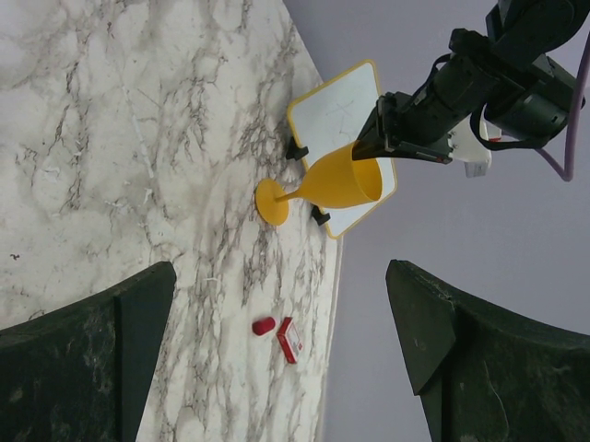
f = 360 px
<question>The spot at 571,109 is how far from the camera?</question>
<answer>32.7 centimetres.</answer>
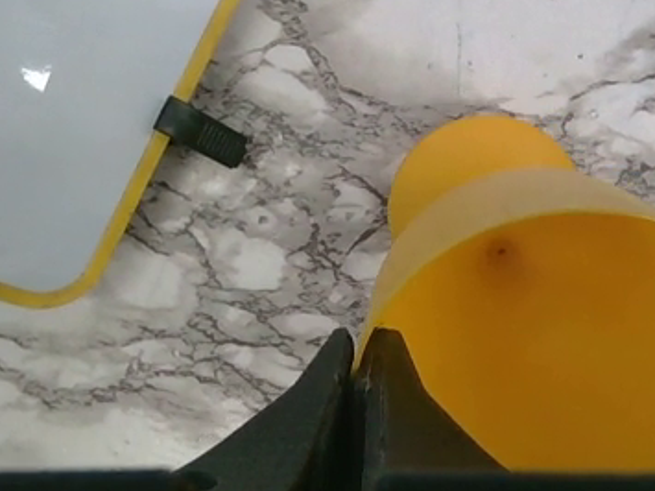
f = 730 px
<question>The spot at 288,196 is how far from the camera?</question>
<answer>28.7 centimetres.</answer>
